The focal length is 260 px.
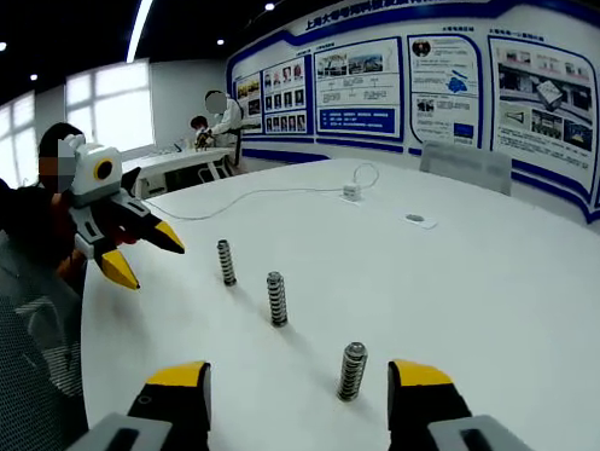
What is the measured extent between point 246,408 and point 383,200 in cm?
56.2

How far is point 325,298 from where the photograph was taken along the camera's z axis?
0.28 meters

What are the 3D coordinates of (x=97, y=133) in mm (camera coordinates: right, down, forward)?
(-3470, -1659, 3133)

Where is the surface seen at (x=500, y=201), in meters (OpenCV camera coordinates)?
(0.663, -0.094, 0.650)

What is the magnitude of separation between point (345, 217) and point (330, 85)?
2.65 meters

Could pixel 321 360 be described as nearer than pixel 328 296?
Yes

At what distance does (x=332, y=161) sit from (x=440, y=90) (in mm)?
1390

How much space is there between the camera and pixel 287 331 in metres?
0.23

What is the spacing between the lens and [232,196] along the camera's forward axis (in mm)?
684

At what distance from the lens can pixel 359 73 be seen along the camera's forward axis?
2.25 meters

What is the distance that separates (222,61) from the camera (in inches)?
164.88

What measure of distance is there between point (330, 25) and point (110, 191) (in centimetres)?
311.2

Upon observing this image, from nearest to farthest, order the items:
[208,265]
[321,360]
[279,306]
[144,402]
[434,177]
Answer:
[144,402], [321,360], [279,306], [208,265], [434,177]

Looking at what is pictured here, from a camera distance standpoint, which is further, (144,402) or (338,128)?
(338,128)

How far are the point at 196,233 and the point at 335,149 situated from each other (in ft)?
8.72

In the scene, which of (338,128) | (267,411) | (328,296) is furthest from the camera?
(338,128)

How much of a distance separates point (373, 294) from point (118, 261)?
277 millimetres

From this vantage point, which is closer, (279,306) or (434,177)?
(279,306)

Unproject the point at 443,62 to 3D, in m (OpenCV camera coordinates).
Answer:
(1.173, -1.375, 1.535)

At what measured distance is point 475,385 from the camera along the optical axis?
0.15 meters

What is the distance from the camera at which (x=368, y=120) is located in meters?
2.38

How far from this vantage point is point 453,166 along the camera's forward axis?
91.8 centimetres

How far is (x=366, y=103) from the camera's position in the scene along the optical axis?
232.6 centimetres
